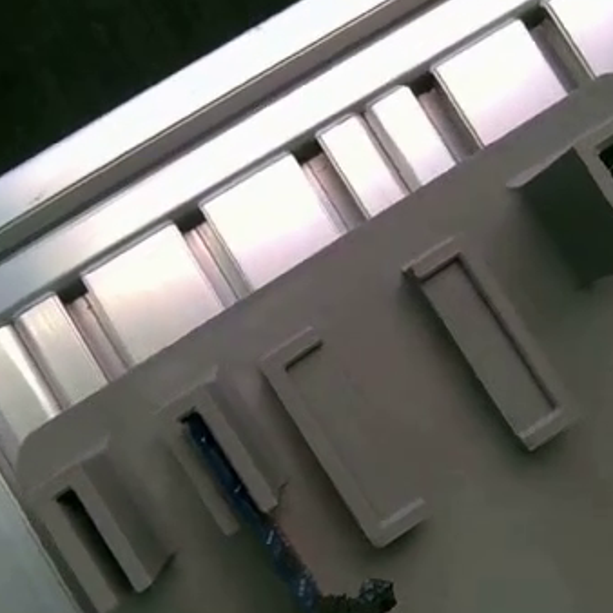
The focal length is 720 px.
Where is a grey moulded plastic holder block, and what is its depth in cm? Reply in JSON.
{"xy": [95, 515], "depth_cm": 17.5}
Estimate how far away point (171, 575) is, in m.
0.198
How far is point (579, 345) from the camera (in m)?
0.201
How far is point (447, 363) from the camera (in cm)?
20.0
